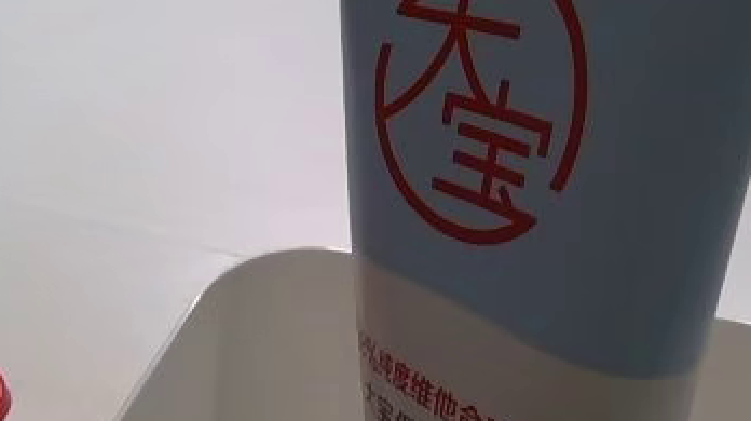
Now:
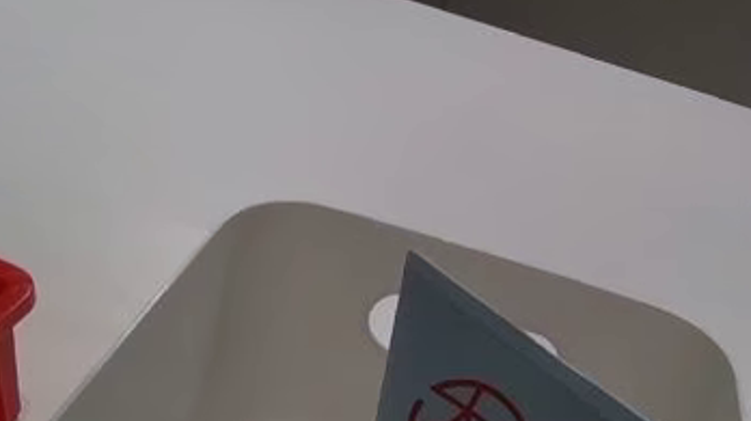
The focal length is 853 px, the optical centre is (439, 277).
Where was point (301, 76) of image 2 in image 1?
[326, 52]
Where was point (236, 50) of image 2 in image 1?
[253, 33]
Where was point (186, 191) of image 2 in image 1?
[206, 210]
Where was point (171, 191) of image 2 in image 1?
[189, 213]
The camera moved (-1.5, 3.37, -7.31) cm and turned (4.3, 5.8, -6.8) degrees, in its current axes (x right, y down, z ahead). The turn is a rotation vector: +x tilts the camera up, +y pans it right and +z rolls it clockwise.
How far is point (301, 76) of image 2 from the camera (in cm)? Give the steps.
In image 1: (326, 52)
Lens distortion: small
Without the rotation = (326, 52) rotated by (-4.3, -5.8, 6.8) degrees = (263, 99)
Disparity in x = 263 − 301 = -38 px
Pixels from centre = 263 − 439 = -176 px
Depth = (focal length × move right − pixels from centre × move ahead) ÷ disparity = (853 × (-1.5) − (-176) × (-7.31)) ÷ (-38) = (-1279.5 − 1286.56) ÷ (-38) = -2566.06 ÷ (-38) = 67.5 cm
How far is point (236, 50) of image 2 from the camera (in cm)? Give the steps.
In image 1: (253, 33)
Lens distortion: small
Without the rotation = (253, 33) rotated by (-4.3, -5.8, 6.8) degrees = (192, 70)
Disparity in x = 192 − 236 = -44 px
Pixels from centre = 192 − 439 = -247 px
Depth = (focal length × move right − pixels from centre × move ahead) ÷ disparity = (853 × (-1.5) − (-247) × (-7.31)) ÷ (-44) = (-1279.5 − 1805.57) ÷ (-44) = -3085.07 ÷ (-44) = 70.1 cm
